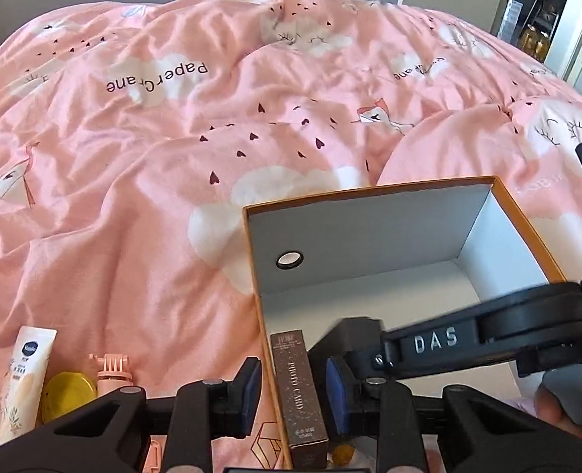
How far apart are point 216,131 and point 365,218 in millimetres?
245

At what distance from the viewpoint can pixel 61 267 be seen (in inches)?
11.12

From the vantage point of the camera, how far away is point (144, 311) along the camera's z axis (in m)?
0.308

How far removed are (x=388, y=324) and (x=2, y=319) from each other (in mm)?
350

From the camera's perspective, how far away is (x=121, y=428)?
0.221 ft

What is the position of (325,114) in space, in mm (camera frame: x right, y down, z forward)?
(49, -176, 522)

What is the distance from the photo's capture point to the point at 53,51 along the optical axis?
2.244 feet

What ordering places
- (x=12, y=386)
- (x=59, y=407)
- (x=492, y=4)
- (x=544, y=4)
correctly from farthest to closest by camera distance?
(x=544, y=4) → (x=492, y=4) → (x=59, y=407) → (x=12, y=386)

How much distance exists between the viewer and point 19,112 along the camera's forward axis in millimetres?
481

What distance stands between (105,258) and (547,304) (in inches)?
12.96

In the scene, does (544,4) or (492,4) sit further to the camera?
(544,4)

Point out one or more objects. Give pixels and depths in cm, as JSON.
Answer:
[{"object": "white cream tube", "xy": [23, 378], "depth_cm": 21.3}, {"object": "orange-rimmed cardboard box", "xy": [525, 222], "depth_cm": 26.0}, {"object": "yellow round tin", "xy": [66, 391], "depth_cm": 24.6}]

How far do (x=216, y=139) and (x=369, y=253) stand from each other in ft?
0.773

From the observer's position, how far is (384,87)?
2.046ft

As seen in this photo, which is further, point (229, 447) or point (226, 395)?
point (229, 447)

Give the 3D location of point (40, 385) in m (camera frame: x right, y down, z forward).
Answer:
(-0.188, 0.105, 0.218)

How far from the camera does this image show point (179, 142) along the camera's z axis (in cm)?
41.8

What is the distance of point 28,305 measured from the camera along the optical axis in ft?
0.833
